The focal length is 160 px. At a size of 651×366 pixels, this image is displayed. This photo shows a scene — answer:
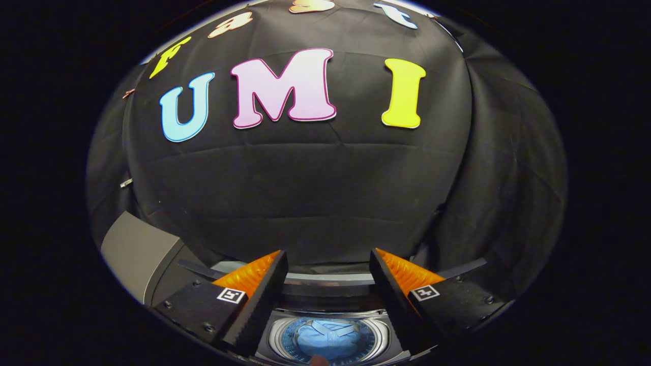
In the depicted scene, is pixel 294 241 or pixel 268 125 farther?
pixel 294 241

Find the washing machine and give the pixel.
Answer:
[277,351]

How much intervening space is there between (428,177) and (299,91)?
2.007 feet

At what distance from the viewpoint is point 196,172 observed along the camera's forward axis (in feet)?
1.728

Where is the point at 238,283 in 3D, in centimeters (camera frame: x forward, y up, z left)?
(7.7, -7.6, 6.2)

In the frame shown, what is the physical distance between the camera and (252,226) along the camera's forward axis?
0.688 metres

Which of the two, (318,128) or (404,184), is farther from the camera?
(404,184)

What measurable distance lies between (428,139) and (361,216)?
458 millimetres

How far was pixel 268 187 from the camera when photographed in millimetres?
594

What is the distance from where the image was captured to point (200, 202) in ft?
1.969

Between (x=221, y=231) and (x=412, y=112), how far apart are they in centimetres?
107.2

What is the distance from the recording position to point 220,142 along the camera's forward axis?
19.06 inches

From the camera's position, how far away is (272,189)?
0.599 metres

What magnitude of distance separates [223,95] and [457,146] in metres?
0.946

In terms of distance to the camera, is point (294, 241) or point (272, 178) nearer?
point (272, 178)

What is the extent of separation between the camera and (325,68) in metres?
0.384

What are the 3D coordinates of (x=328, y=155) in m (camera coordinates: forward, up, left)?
(0.543, 0.113, 0.005)

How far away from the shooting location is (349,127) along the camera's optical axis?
0.494 m
